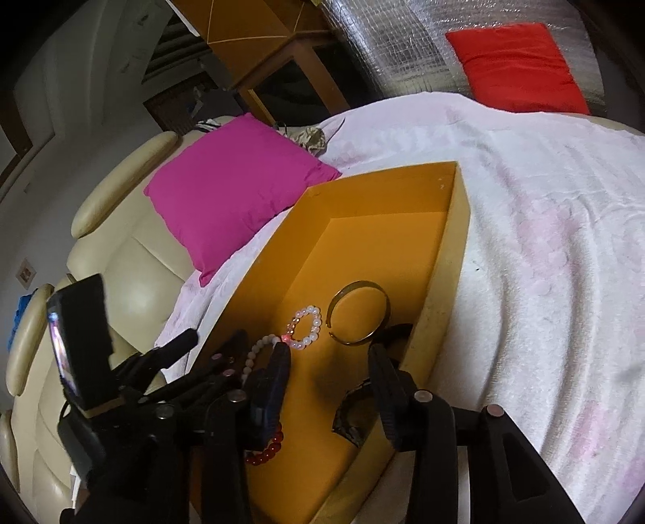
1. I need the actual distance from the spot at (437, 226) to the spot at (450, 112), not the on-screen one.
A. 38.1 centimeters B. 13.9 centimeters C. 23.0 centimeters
A
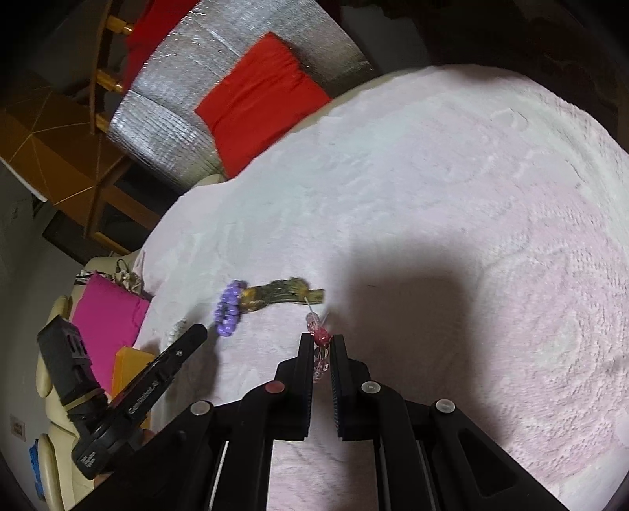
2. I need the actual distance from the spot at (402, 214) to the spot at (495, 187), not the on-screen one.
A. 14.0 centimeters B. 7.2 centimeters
B
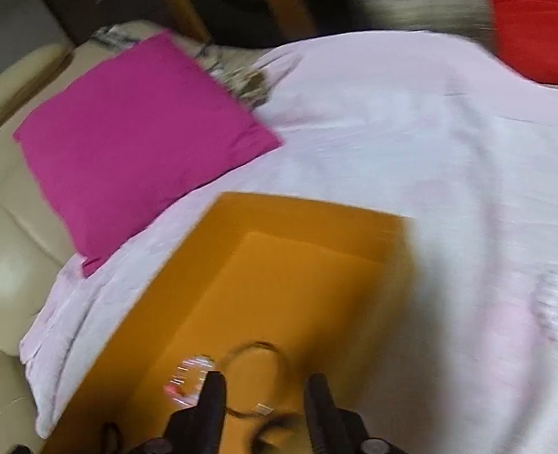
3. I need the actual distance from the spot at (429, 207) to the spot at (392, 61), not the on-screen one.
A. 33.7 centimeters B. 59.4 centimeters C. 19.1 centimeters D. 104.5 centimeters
A
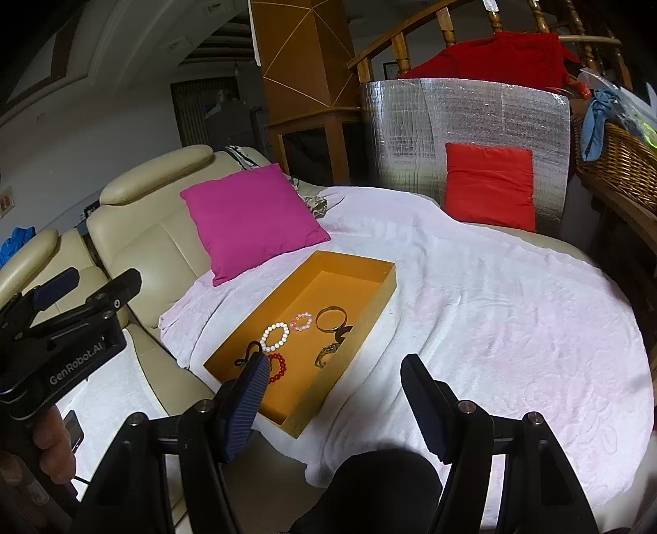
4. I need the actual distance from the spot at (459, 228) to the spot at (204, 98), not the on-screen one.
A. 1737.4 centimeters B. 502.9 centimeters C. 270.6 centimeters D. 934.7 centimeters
B
